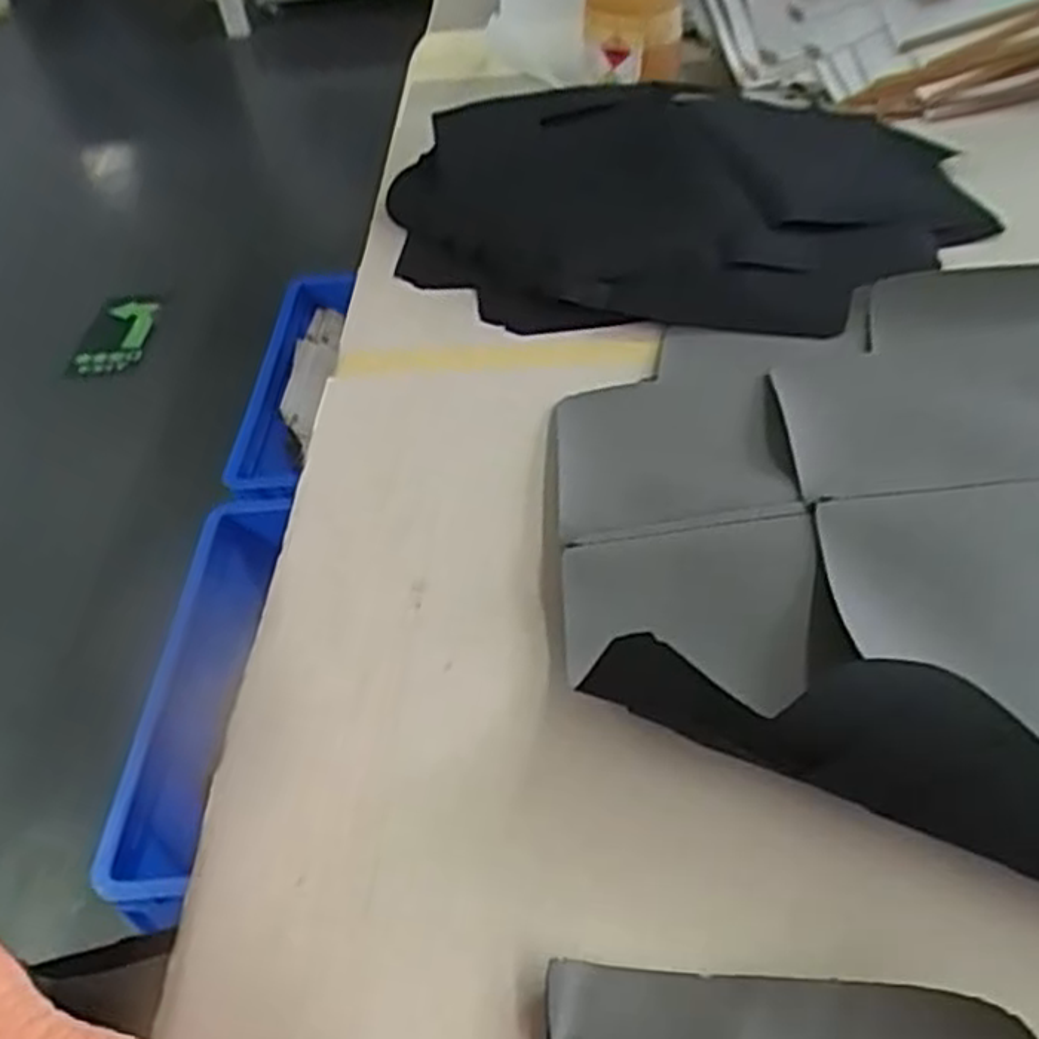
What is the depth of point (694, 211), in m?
0.508
